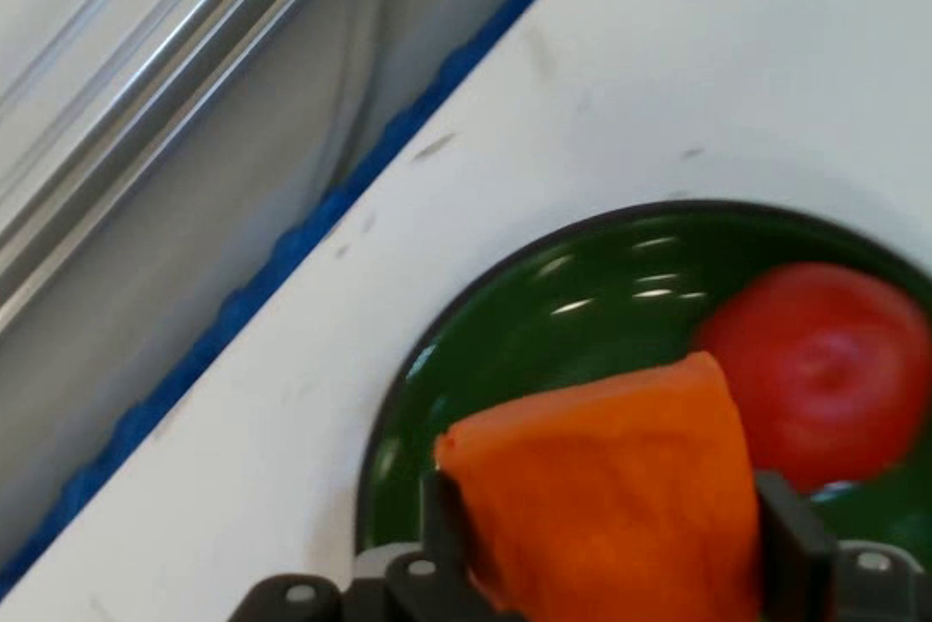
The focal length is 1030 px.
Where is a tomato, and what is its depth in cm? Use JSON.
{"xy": [824, 367], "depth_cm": 30.5}
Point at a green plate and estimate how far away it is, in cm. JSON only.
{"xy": [463, 379], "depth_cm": 38.0}
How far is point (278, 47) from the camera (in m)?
0.60
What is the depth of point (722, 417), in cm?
16.3
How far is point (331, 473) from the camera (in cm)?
40.3
